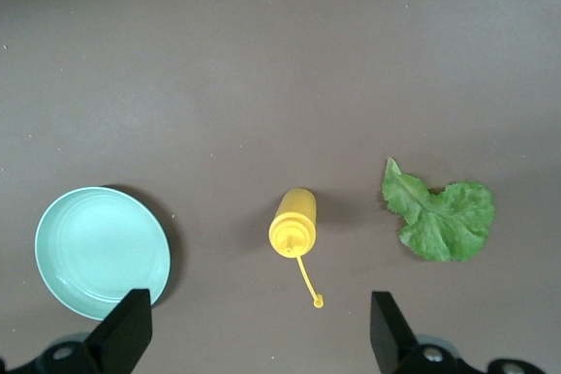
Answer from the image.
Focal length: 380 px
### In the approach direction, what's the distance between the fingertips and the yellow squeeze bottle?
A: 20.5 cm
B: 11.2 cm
A: 20.5 cm

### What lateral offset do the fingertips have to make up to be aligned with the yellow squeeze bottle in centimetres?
right: 1.7 cm

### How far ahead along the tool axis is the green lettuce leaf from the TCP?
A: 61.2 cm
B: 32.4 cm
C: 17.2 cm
B: 32.4 cm

